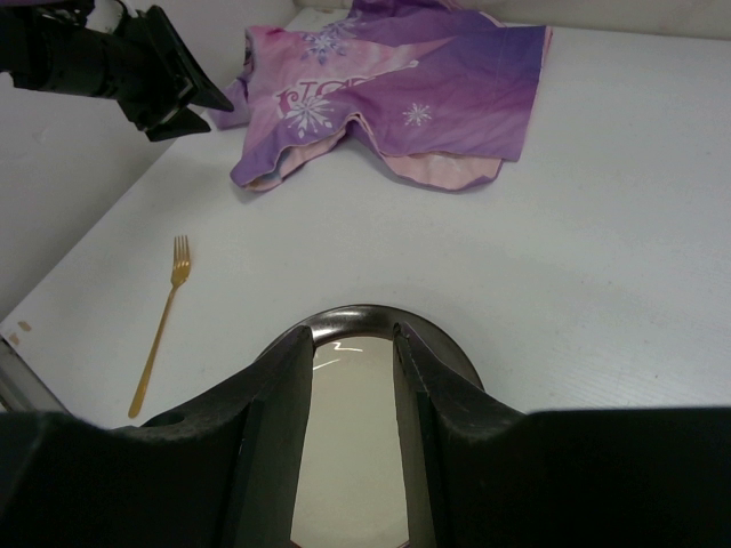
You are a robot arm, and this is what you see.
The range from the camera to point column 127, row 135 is 64.9 cm.
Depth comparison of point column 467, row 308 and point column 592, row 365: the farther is point column 467, row 308.
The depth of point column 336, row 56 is 60.3 cm.
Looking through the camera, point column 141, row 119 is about 45.5 cm away.
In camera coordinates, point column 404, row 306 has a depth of 41.7 cm.
